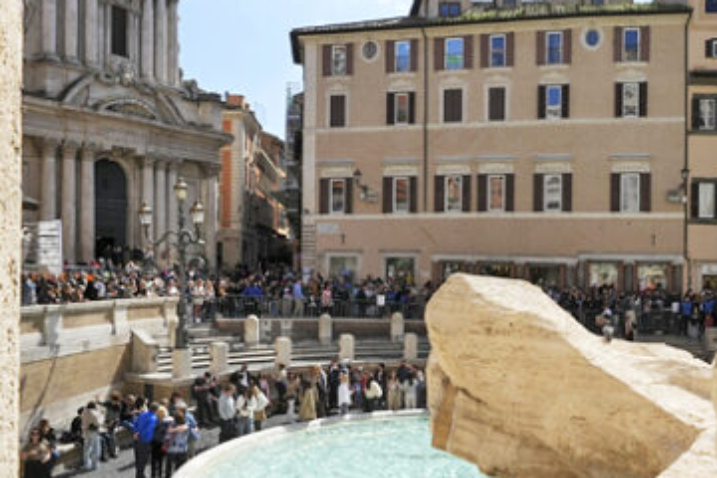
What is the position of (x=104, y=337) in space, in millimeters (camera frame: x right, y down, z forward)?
(-5752, 2272, 18500)

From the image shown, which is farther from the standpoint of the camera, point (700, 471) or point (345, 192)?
point (345, 192)

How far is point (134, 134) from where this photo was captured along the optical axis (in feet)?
108

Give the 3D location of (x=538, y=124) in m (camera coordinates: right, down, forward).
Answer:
(6.62, -4.20, 28.00)

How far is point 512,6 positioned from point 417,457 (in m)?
21.3

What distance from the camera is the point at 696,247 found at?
26293 mm

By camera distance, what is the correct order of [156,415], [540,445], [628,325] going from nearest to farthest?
[540,445] → [156,415] → [628,325]

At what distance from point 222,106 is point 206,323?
1628cm

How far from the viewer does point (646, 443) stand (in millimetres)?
7788

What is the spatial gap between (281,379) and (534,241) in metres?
12.5

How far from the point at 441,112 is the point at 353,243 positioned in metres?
5.96

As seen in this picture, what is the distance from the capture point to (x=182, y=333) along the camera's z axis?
1907 centimetres

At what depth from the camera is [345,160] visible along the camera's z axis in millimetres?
30129

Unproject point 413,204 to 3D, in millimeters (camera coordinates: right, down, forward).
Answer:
(2090, -1302, 29071)

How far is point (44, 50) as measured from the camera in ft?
102

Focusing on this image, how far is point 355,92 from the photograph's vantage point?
3020 cm

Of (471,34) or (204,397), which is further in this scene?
(471,34)

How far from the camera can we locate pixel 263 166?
59.6 meters

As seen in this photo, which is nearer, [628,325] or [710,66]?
[628,325]

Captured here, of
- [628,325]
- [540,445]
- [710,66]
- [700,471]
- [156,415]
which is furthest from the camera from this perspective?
[710,66]

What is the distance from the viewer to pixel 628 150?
88.7 ft

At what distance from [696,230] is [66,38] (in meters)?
24.9

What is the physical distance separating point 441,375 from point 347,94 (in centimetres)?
2153
